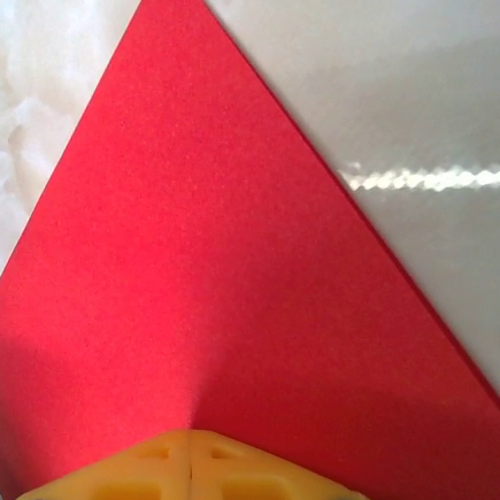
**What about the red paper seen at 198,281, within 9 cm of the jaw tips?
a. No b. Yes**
b

